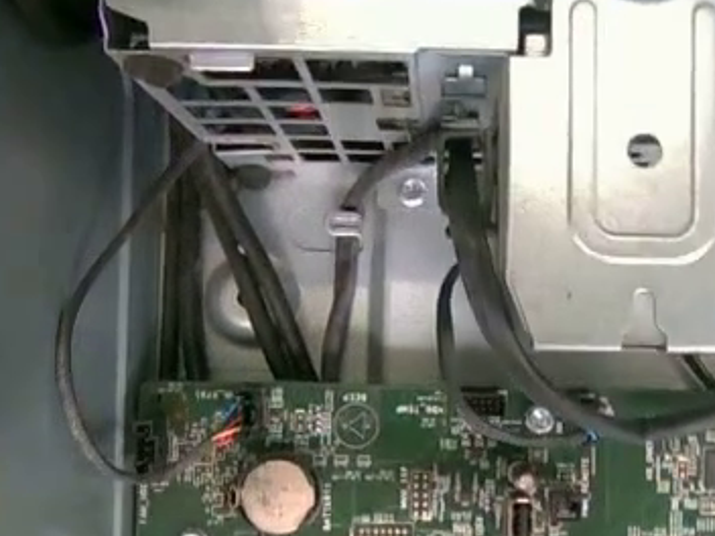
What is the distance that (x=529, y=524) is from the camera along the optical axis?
200 millimetres

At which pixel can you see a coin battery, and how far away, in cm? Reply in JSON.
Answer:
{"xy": [279, 492], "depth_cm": 21.4}

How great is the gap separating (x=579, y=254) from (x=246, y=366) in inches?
5.08

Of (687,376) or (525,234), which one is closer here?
(525,234)

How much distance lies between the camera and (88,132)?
0.206 m

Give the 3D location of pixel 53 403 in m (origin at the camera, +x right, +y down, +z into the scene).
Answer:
(-0.067, 0.030, 0.185)

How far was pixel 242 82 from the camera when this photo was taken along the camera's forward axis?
172 mm

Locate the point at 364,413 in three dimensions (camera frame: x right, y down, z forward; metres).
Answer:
(0.002, 0.040, 0.221)

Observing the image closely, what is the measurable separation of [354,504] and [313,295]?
6.3cm

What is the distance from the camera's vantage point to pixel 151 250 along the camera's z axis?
0.783ft

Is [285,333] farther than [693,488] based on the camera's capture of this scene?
Yes

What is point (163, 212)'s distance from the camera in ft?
0.805

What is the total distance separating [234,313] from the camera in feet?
0.795

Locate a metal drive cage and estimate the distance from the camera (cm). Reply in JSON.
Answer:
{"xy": [632, 149], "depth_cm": 14.2}

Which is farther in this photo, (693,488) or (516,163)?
(693,488)

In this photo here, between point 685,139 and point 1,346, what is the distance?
0.441ft

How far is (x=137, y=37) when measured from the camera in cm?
15.7

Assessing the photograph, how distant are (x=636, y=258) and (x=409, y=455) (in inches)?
4.04

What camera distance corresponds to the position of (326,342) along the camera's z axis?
9.26 inches
